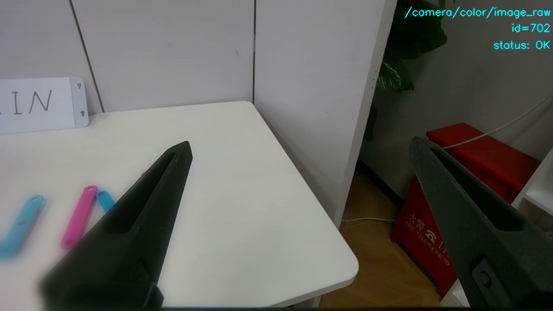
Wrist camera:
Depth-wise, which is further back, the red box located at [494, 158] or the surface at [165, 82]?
the red box located at [494, 158]
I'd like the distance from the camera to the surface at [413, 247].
47.2 inches
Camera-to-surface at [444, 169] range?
4.0 inches
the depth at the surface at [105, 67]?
26.0 inches
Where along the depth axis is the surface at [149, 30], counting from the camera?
25.6 inches
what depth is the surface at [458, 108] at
43.9 inches
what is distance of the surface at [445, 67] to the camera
44.4 inches
